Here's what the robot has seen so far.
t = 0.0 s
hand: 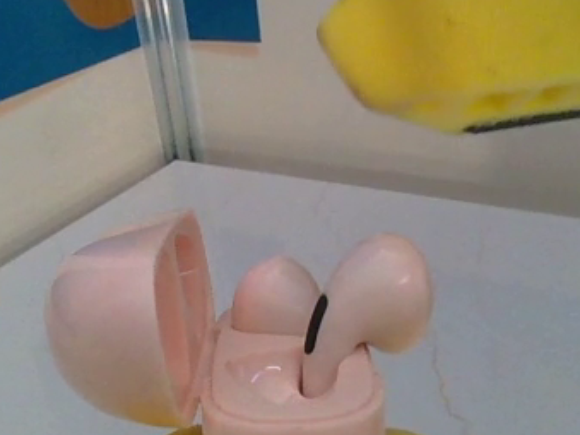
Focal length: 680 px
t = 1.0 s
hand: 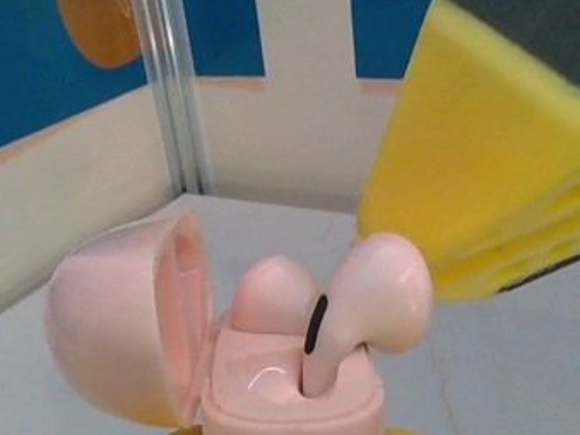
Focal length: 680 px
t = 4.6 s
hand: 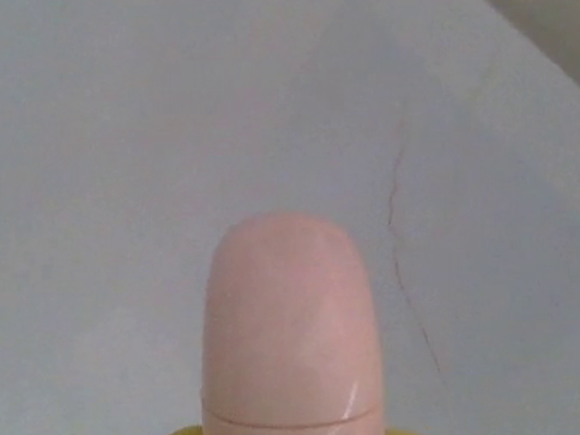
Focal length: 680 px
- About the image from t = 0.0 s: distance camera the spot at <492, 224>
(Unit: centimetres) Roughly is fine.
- Maybe 59 cm.
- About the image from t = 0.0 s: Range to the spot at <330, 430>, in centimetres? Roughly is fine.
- 6 cm, roughly.
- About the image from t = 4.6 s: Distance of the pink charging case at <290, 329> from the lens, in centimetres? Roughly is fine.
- I'd say 7 cm.
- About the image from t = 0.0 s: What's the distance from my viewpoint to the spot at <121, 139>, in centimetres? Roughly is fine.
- It's 76 cm away.
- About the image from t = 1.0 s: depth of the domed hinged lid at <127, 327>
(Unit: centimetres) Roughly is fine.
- That's 7 cm.
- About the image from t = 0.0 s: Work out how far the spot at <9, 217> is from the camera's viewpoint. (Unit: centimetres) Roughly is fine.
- Close to 64 cm.
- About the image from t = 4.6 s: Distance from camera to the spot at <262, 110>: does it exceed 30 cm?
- Yep
